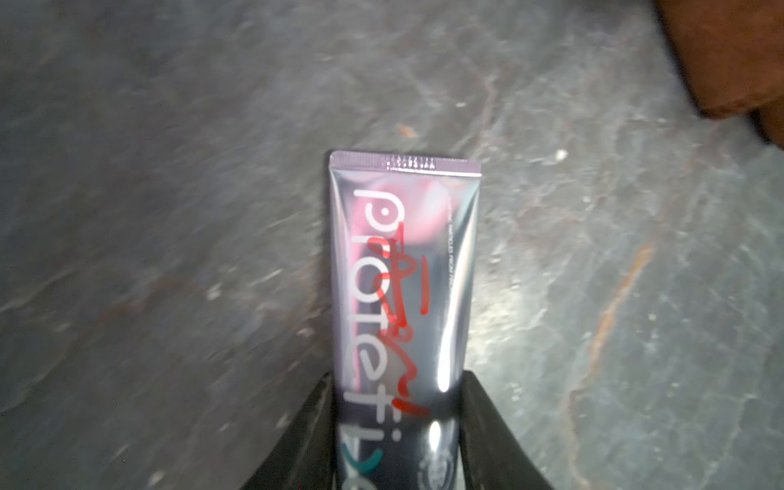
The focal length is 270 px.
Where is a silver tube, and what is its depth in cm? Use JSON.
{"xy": [404, 201], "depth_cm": 9.8}
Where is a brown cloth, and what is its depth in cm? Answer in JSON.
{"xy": [714, 31], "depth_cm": 11.3}
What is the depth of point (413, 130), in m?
0.102
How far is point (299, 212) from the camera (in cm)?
9.5
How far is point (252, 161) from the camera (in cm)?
9.3
